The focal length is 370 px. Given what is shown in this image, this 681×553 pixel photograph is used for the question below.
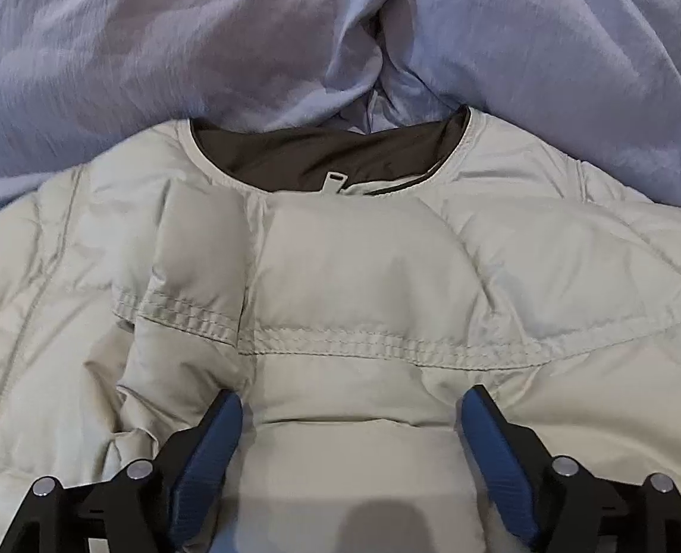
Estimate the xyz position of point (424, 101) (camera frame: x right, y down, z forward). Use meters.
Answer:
(0.062, -0.132, 0.247)

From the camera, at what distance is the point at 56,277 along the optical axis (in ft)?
0.514

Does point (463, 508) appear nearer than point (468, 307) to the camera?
Yes

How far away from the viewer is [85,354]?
124 mm

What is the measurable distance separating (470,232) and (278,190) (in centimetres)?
10.4

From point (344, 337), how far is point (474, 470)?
0.058 m

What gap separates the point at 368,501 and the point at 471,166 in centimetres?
18.8

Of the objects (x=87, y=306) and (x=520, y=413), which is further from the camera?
(x=87, y=306)

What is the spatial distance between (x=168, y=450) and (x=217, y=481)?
0.016 metres

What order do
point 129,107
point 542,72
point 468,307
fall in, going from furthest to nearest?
point 129,107 → point 542,72 → point 468,307

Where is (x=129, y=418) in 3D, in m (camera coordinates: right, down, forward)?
(-0.065, 0.042, 0.092)

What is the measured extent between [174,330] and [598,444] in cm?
14.4

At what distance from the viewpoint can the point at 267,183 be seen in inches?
7.85

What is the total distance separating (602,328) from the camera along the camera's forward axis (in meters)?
0.108

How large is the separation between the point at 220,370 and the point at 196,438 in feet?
0.093

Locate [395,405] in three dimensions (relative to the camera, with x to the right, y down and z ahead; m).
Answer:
(0.016, 0.038, 0.103)

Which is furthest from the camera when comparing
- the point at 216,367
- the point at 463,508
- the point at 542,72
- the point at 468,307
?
the point at 542,72

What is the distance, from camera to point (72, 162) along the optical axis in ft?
0.776

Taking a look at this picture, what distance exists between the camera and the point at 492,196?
184 mm

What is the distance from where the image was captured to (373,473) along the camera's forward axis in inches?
3.49

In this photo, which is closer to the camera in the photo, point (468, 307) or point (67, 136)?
point (468, 307)

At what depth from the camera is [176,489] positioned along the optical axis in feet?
0.207

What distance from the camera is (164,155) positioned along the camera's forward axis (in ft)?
0.663
